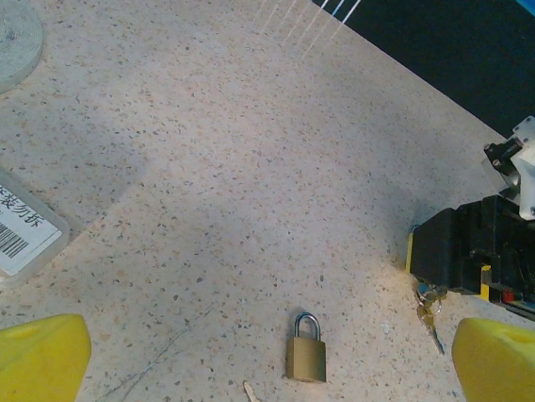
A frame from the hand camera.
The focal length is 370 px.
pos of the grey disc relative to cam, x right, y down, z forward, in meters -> (-0.173, -0.114, 0.240)
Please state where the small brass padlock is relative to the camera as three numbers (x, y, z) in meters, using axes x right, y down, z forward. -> (0.025, 0.100, 0.221)
